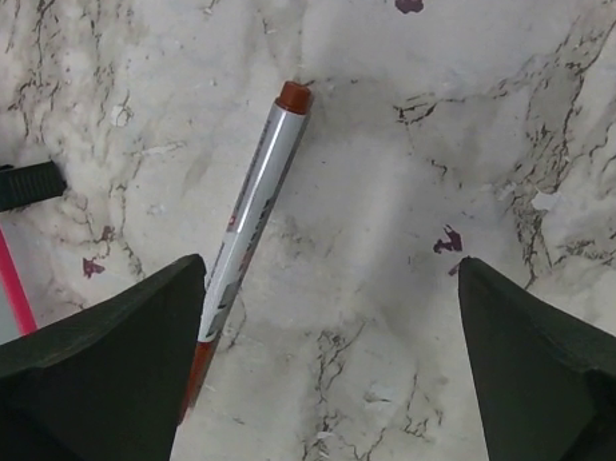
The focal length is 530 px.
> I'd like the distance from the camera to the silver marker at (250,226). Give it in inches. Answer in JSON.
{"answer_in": 7}
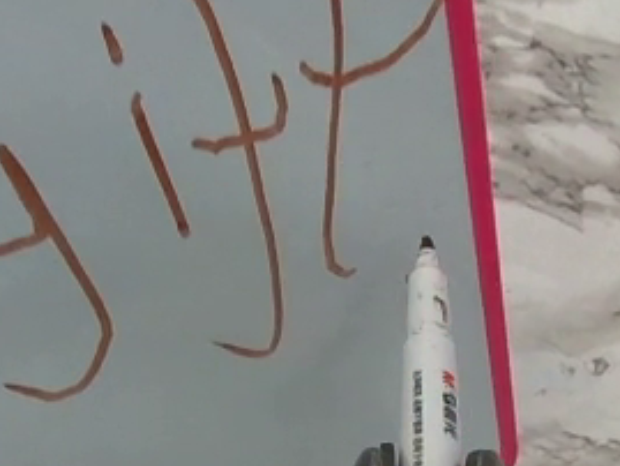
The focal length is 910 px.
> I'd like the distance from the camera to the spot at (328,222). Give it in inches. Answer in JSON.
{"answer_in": 8}
